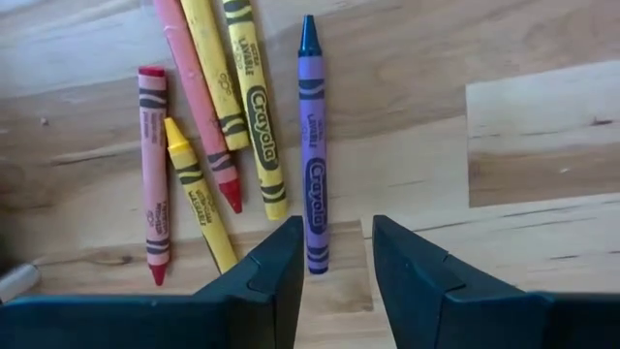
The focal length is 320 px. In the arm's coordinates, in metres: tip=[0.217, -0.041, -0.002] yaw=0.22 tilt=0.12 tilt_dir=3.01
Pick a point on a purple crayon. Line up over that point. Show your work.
Purple crayon: pixel (312, 165)
Spot straight below the gripper: (342, 216)
Offset right in the image ≈ -0.011 m
Offset up in the image ≈ 0.022 m
Image right, in the arm's axes = (cos(yaw), sin(yaw)) = (cos(0.22), sin(0.22)) = (0.976, 0.218)
Image up, in the arm's axes = (-sin(yaw), cos(yaw)) = (-0.218, 0.976)
Move = offset right × image right + offset up × image up = -0.011 × (0.976, 0.218) + 0.022 × (-0.218, 0.976) = (-0.016, 0.019) m
Goal = tip + move = (0.217, -0.041) + (-0.016, 0.019) = (0.201, -0.022) m
Distance to move = √((-0.016)² + 0.019²) = 0.025 m
Already lined up (within 0.02 m)? 0.025 ≥ 0.02, so no
